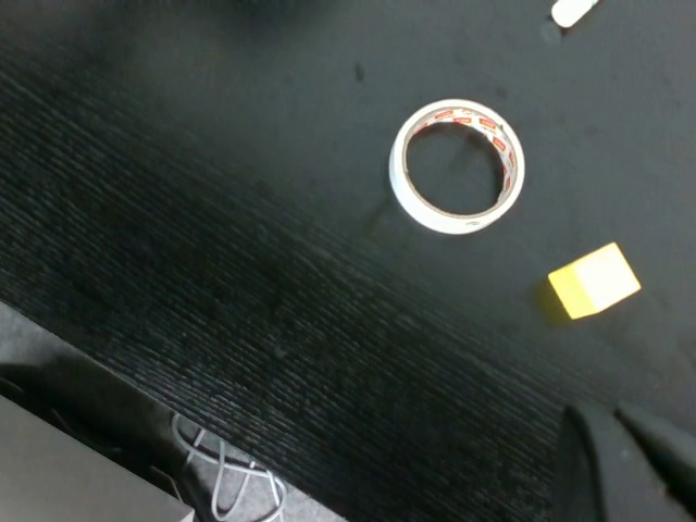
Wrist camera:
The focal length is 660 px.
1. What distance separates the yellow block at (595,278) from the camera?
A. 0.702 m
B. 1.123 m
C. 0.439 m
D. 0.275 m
C
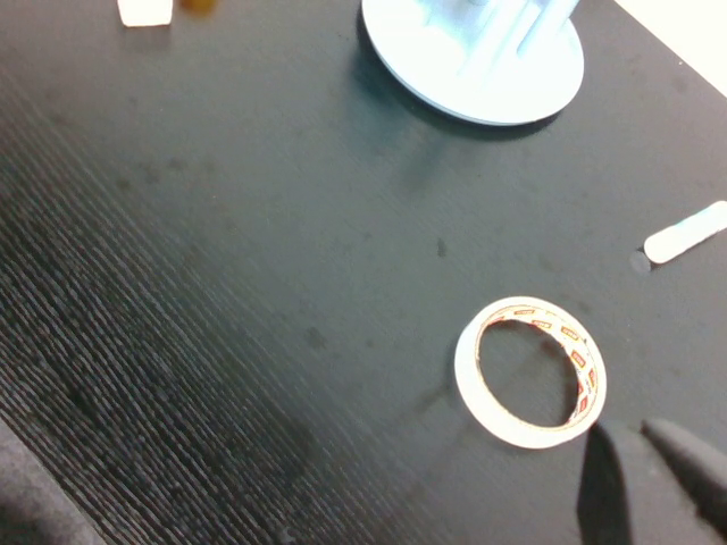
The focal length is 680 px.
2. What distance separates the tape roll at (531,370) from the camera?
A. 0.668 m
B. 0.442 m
B
